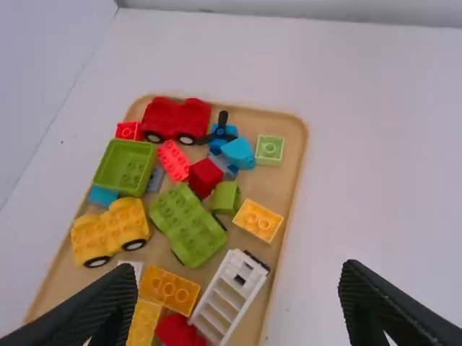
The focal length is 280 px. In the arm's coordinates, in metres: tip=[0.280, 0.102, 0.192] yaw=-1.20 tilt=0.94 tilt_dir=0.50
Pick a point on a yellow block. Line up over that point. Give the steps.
Yellow block: at (253, 218)
Going straight down, the gripper lands at: (275, 306)
Error right in the image: about -0.018 m
Error up in the image: about 0.090 m
Image right, in the arm's axes = (cos(yaw), sin(yaw)) = (cos(-1.20), sin(-1.20)) = (0.362, -0.932)
Image up, in the arm's axes = (-sin(yaw), cos(yaw)) = (0.932, 0.362)
Move = error right * image right + error up * image up = -0.018 * (0.362, -0.932) + 0.090 * (0.932, 0.362) = (0.077, 0.049) m
New position = tip + move = (0.280, 0.102) + (0.077, 0.049) = (0.357, 0.151) m
Length of the move = sqrt(0.077^2 + 0.049^2) = 0.091 m
Lined up already (within 0.02 m)? 0.091 >= 0.02, so no
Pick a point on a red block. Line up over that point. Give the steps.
Red block: at (206, 174)
Going straight down, the gripper lands at: (275, 306)
Error right in the image: about -0.072 m
Error up in the image: about 0.144 m
Image right, in the arm's axes = (cos(yaw), sin(yaw)) = (cos(-1.20), sin(-1.20)) = (0.362, -0.932)
Image up, in the arm's axes = (-sin(yaw), cos(yaw)) = (0.932, 0.362)
Move = error right * image right + error up * image up = -0.072 * (0.362, -0.932) + 0.144 * (0.932, 0.362) = (0.108, 0.119) m
New position = tip + move = (0.280, 0.102) + (0.108, 0.119) = (0.388, 0.221) m
Length of the move = sqrt(0.108^2 + 0.119^2) = 0.161 m
Lined up already (within 0.02 m)? 0.161 >= 0.02, so no
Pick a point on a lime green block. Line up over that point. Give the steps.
Lime green block: at (270, 145)
Going straight down, the gripper lands at: (275, 306)
Error right in the image: about 0.006 m
Error up in the image: about 0.181 m
Image right, in the arm's axes = (cos(yaw), sin(yaw)) = (cos(-1.20), sin(-1.20)) = (0.362, -0.932)
Image up, in the arm's axes = (-sin(yaw), cos(yaw)) = (0.932, 0.362)
Move = error right * image right + error up * image up = 0.006 * (0.362, -0.932) + 0.181 * (0.932, 0.362) = (0.171, 0.060) m
New position = tip + move = (0.280, 0.102) + (0.171, 0.060) = (0.451, 0.162) m
Length of the move = sqrt(0.171^2 + 0.060^2) = 0.181 m
Lined up already (within 0.02 m)? 0.181 >= 0.02, so no
